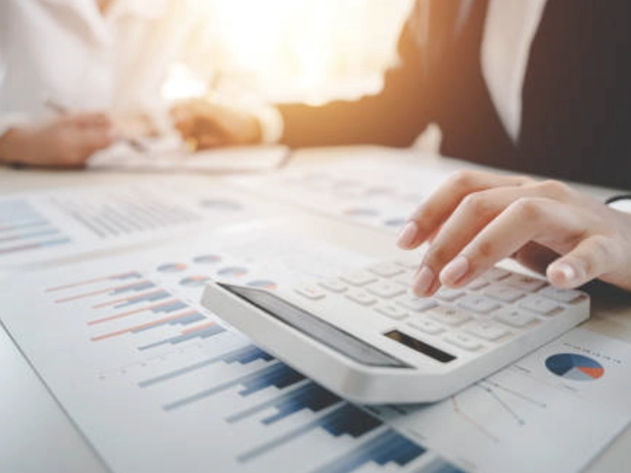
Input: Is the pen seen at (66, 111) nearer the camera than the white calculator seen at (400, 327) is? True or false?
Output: False.
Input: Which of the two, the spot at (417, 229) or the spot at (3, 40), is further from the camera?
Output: The spot at (3, 40).
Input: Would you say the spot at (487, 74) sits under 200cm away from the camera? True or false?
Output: True.
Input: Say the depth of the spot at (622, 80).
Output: Roughly 71.5cm.
